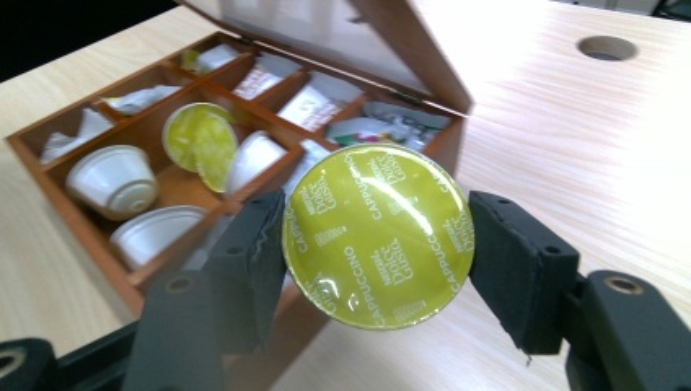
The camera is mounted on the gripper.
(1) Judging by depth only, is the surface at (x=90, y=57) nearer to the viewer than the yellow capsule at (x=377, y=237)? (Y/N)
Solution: N
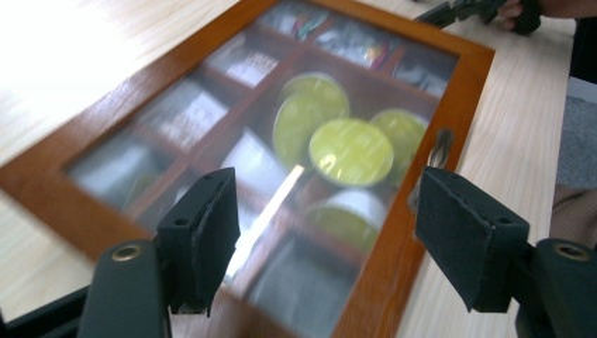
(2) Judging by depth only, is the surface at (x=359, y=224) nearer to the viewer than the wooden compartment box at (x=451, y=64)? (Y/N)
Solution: Y
